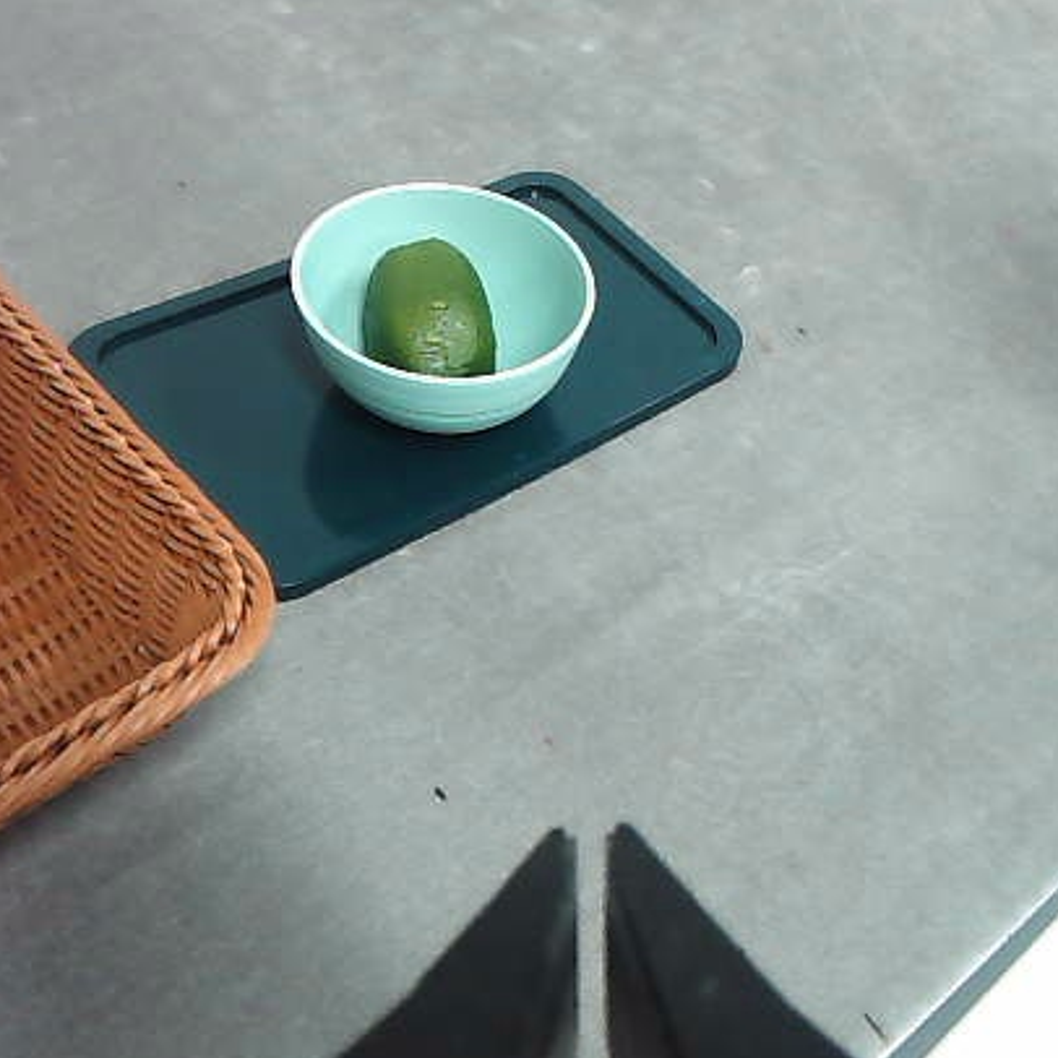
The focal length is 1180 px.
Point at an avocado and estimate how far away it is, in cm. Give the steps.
Pixel: (426, 300)
Opposite edges: (366, 307), (488, 307)
Apparent size = 488 - 366 = 122 px
True size ≈ 5.0 cm
Depth = focal length · true size / apparent size = 1180 · 5.0 / 122 = 48.4 cm
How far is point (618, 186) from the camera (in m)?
0.63
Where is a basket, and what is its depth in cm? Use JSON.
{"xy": [79, 600], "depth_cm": 41.9}
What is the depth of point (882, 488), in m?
0.52
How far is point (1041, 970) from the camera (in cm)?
39.4
